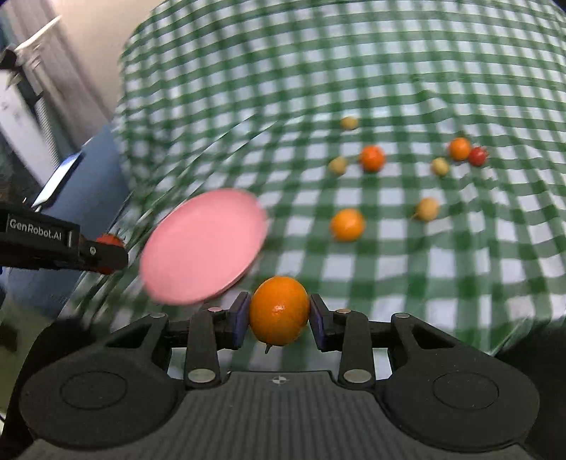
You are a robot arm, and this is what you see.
The depth of the surface at (84,114) is 76.4cm.
In camera coordinates, the surface at (470,90) has a depth of 37.3cm.
The estimated distance from the surface at (84,114) to the surface at (469,335) is 126.4cm.
The distance between the camera and the surface at (329,260) comes out to 30.6cm.
The surface at (336,260) has a depth from the camera of 30.4cm.
Along the viewing axis, the surface at (453,160) lies beyond the surface at (354,385) by 28.9cm.
The straight-line distance between the surface at (354,385) and the surface at (453,160) is 41.9cm.
Relative to the camera, the surface at (469,335) sits at a depth of 18.8cm.
